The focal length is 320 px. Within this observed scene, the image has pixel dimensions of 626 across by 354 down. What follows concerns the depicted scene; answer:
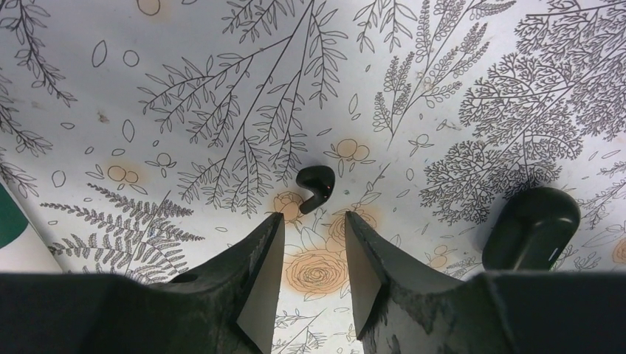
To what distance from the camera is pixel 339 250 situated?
191 millimetres

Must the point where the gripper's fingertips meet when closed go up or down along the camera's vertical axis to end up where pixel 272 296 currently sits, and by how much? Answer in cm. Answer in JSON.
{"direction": "down", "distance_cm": 2.3}

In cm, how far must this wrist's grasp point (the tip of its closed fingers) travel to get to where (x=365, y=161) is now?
3.8

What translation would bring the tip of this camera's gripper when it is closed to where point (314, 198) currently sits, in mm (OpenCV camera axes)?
(0, -10, 6)

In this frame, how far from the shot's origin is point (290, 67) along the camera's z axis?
12.9 centimetres

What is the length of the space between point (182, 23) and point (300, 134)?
0.208ft

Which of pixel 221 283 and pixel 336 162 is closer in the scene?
pixel 221 283

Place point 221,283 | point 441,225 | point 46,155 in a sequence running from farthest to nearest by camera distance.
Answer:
point 441,225 → point 46,155 → point 221,283

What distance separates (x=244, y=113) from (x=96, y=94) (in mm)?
59

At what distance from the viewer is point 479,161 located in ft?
0.537

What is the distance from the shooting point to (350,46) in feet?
0.416

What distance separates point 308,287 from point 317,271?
0.66 inches

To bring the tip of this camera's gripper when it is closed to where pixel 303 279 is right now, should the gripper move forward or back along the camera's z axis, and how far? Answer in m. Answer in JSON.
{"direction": "forward", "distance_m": 0.053}

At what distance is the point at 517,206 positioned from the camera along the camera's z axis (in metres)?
0.171

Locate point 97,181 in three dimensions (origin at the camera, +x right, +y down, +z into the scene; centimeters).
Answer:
(-10.4, 0.0, 15.0)

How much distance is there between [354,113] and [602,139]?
0.132 metres

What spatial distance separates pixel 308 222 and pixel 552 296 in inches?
5.80

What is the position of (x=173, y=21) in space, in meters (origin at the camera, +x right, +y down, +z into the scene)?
(-0.053, -0.059, 0.117)

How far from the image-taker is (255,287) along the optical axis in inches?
3.28

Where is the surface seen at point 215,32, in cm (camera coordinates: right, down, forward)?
(-3.8, -5.6, 12.0)

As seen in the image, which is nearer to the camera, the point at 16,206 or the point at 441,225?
the point at 16,206

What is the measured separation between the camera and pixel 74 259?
6.95 inches

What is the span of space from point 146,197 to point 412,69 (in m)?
0.138

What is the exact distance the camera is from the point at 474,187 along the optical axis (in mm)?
173

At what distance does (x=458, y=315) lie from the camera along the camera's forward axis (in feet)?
0.128

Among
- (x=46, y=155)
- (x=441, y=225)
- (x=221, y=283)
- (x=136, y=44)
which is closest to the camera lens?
(x=221, y=283)

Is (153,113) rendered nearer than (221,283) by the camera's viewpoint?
No
